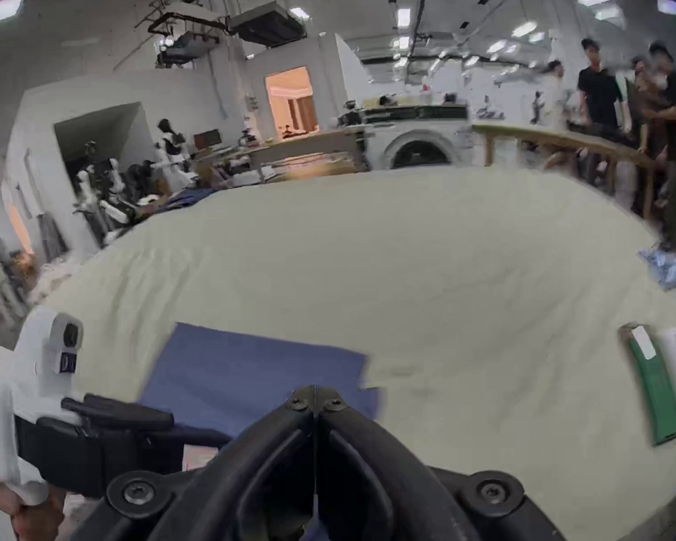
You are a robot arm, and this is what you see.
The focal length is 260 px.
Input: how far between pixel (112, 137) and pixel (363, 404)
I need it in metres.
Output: 6.60
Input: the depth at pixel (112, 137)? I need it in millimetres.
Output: 3524
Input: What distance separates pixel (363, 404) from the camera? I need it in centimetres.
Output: 20
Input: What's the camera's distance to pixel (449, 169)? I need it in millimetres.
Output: 893
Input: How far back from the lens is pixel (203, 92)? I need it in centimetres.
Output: 451
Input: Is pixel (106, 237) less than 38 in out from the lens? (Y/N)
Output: N.
